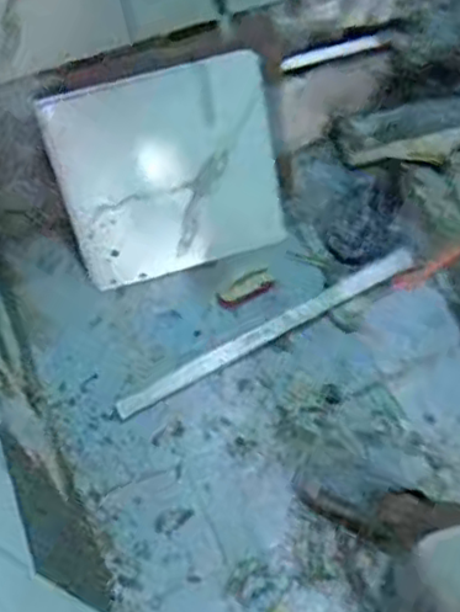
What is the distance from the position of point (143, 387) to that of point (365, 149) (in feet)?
2.317

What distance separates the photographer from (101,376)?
1500 millimetres

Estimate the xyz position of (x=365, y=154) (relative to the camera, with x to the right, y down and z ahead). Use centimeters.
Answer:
(29.6, -33.1, 167.9)

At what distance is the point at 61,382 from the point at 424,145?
958mm

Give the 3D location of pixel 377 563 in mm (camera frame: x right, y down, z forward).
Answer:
(242, 421, 1274)

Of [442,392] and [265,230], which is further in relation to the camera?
[265,230]

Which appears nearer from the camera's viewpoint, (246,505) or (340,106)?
(246,505)

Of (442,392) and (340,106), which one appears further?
(340,106)

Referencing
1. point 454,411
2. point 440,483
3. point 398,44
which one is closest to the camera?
point 440,483

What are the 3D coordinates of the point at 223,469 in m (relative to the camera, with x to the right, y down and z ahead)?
(-0.011, 0.290, 1.384)

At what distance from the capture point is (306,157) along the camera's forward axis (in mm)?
1632

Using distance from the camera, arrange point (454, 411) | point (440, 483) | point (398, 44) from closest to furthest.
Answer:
point (440, 483), point (454, 411), point (398, 44)

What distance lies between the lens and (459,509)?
126.4cm

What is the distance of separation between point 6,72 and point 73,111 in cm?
13.4

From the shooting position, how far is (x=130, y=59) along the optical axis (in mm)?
1379

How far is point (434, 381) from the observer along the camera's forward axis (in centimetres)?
145.9

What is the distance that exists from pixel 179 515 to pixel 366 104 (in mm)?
975

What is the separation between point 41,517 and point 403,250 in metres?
0.856

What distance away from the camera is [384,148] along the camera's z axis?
168.8cm

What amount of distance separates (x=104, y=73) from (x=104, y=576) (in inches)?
34.17

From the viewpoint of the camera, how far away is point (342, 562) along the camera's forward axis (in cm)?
128.3

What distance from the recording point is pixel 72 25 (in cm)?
131.3

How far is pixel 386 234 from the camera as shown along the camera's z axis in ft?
5.291
